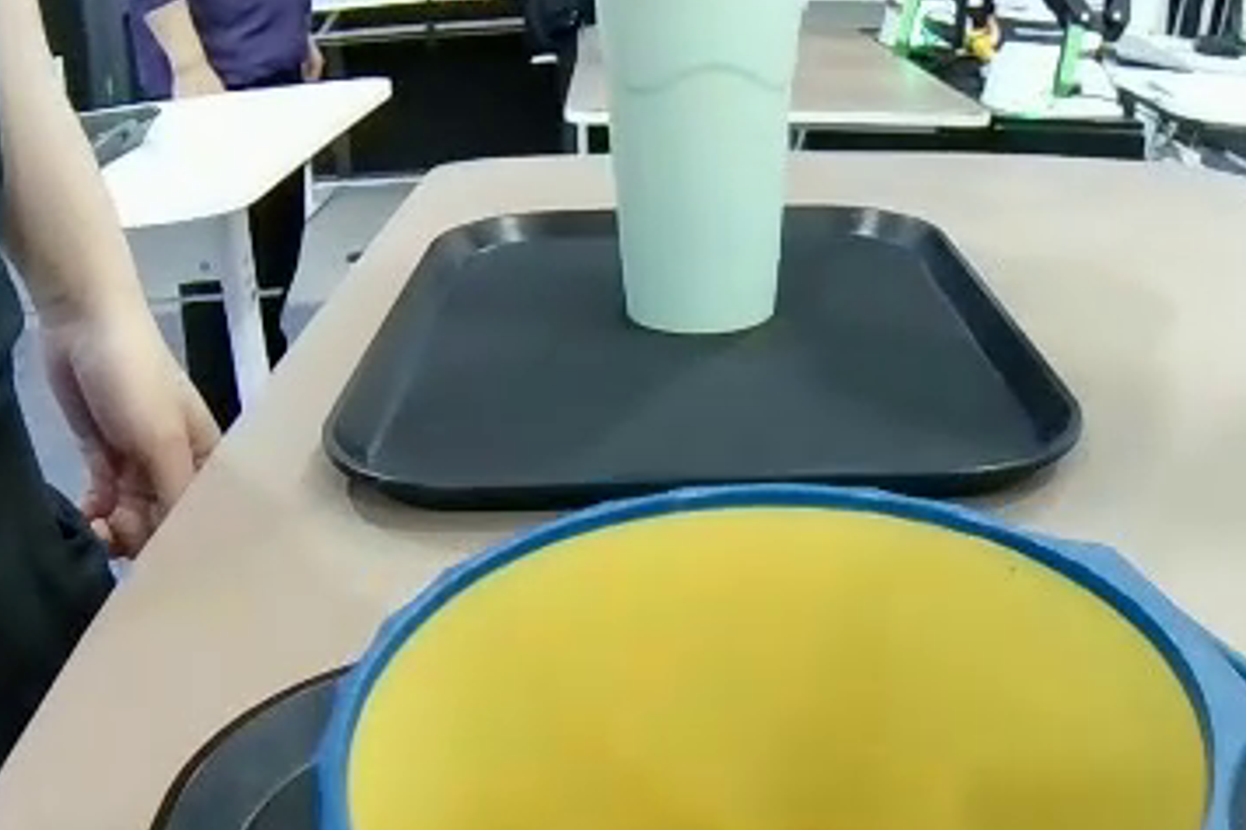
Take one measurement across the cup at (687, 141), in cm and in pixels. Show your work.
Actual size: about 7.2 cm
Opposite edges: (614, 141), (789, 141)
Size in pixels = 789 - 614 = 175 px
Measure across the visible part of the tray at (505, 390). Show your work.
Actual size: about 26.2 cm
Opposite edges: (363, 367), (1035, 349)
Size in pixels = sqrt((1035 - 363)^2 + (367 - 349)^2) = 672 px
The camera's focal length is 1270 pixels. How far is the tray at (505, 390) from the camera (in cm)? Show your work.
Depth = focal length * actual size / size in pixels = 1270 * 26.2 / 672 = 49.5 cm
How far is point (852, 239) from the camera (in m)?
0.657
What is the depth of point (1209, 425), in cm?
46.3
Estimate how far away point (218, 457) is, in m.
0.419
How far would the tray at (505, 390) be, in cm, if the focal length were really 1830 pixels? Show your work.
Depth = focal length * actual size / size in pixels = 1830 * 26.2 / 672 = 71.3 cm
